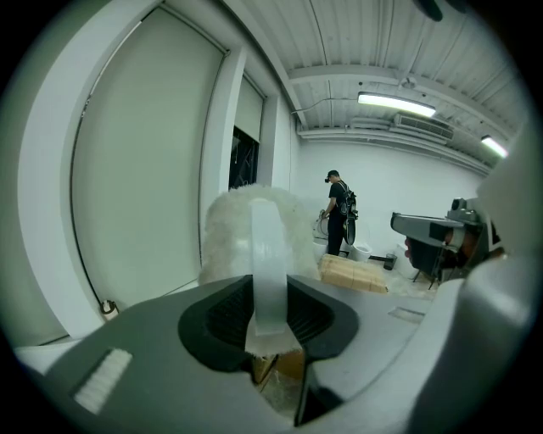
Question: Depth check: which is nearer the camera, point column 383, row 223 or point column 171, row 204?
Answer: point column 171, row 204

Question: Could you estimate how far point column 224, row 147 is from the camera? Round it.
Answer: about 0.8 m

Question: I'd like the distance from the camera to point column 325, row 167. Round it.
Answer: about 2.6 m

